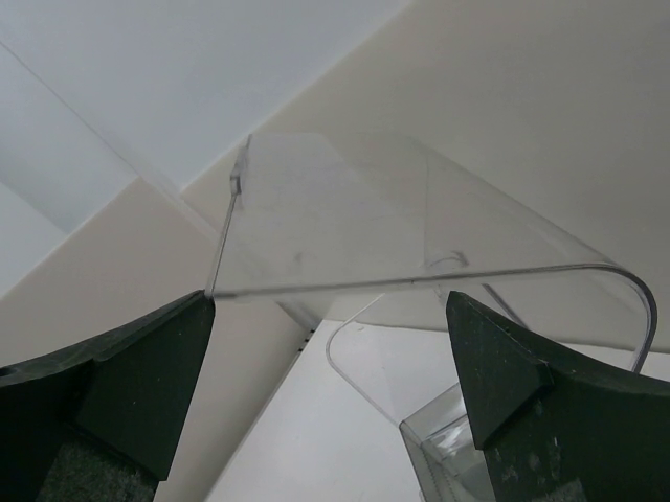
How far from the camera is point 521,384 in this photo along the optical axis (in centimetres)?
8.7

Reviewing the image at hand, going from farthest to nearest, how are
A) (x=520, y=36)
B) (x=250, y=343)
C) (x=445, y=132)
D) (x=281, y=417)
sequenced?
(x=250, y=343)
(x=281, y=417)
(x=445, y=132)
(x=520, y=36)

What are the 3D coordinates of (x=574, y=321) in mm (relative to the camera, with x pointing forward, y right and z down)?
(568, 320, 103)

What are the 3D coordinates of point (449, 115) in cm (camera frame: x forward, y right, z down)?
(41.7, 10.7, -13.5)

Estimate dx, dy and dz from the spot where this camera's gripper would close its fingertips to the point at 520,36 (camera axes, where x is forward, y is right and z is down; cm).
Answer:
(18.0, 14.9, -19.1)

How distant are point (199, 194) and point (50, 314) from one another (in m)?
0.355

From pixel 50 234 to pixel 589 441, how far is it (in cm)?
211.7

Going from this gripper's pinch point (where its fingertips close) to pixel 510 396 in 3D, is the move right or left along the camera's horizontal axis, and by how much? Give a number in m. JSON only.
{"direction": "right", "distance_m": 0.043}

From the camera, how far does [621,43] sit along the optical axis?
0.974 ft

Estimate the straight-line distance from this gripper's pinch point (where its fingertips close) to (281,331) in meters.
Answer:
0.952

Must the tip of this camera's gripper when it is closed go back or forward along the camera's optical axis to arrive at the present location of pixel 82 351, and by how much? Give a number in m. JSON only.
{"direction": "back", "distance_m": 0.060}

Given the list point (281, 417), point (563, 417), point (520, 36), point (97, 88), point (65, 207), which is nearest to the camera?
point (563, 417)

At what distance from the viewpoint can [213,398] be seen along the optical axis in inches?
36.87

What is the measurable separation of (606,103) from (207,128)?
0.580 metres

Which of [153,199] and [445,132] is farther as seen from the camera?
[153,199]

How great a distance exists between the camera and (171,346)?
0.376ft

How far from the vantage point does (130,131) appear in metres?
0.819

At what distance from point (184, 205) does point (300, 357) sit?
0.452 metres

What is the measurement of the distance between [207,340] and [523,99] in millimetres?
344

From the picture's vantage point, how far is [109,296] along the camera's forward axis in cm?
82.4

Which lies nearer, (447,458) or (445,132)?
(445,132)

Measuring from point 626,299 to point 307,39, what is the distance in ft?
1.604

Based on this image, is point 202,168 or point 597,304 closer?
point 597,304

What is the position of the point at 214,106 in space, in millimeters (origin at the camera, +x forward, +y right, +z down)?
(644, -205, -224)

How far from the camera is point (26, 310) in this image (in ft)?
2.416

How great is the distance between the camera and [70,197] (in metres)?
1.278

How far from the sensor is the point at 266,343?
1037 millimetres
